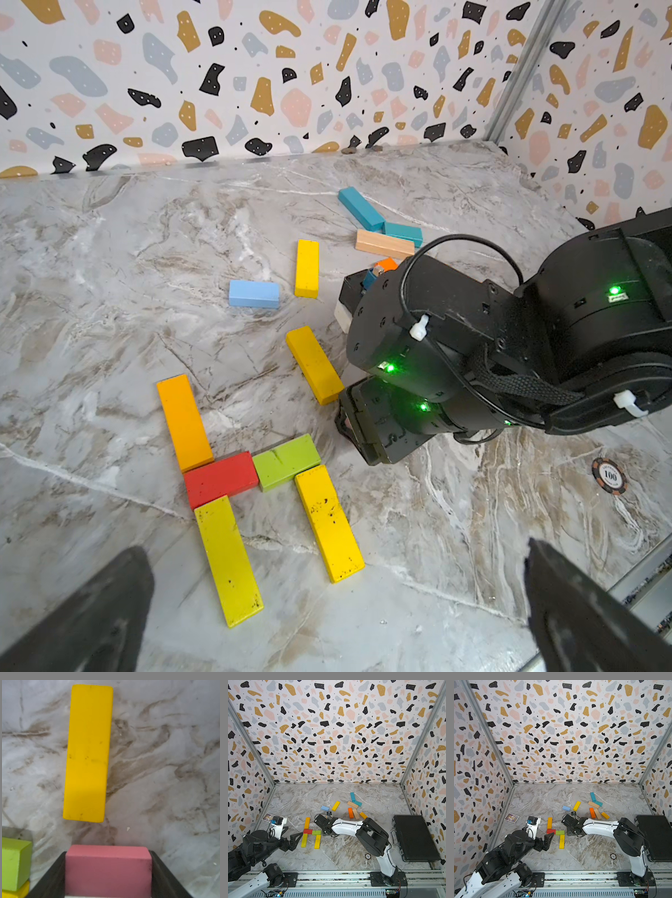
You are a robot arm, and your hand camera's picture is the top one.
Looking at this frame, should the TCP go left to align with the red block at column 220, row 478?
Yep
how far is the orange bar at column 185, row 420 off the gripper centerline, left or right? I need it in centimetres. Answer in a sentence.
I need to move sideways to line up with the orange bar at column 185, row 420, and the move is 14.3cm to the left.
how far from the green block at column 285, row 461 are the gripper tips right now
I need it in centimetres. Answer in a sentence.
Distance from the claw tips to the green block at column 285, row 461 is estimated at 27.0cm.
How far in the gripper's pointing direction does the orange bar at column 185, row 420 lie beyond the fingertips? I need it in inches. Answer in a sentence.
The along-axis distance from the fingertips to the orange bar at column 185, row 420 works out to 9.0in.
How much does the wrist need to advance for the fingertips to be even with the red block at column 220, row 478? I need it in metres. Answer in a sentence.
To be level with the red block at column 220, row 478, the gripper must still advance 0.190m.
